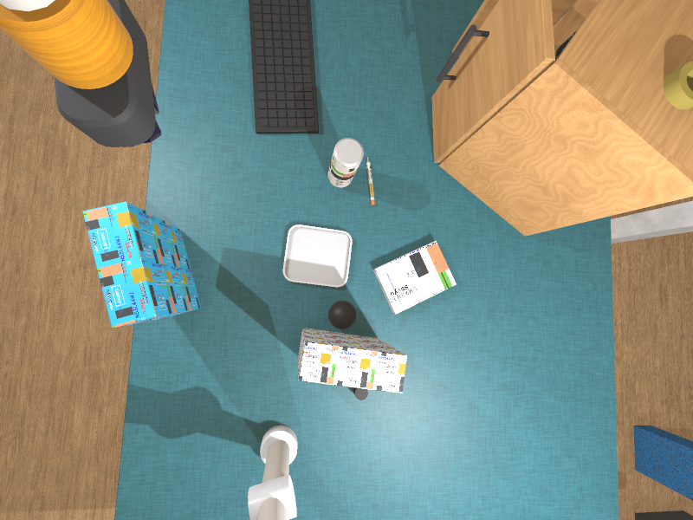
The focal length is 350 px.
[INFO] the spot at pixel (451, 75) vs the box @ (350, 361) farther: the spot at pixel (451, 75)
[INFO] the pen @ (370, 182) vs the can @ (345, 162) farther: the pen
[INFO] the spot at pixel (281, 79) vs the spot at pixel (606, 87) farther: the spot at pixel (281, 79)
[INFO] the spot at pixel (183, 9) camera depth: 72.9 centimeters
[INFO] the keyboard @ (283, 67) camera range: 73.4 centimeters
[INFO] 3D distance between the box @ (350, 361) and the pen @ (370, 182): 39.1 centimeters
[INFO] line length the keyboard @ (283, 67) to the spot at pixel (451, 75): 34.4 centimeters
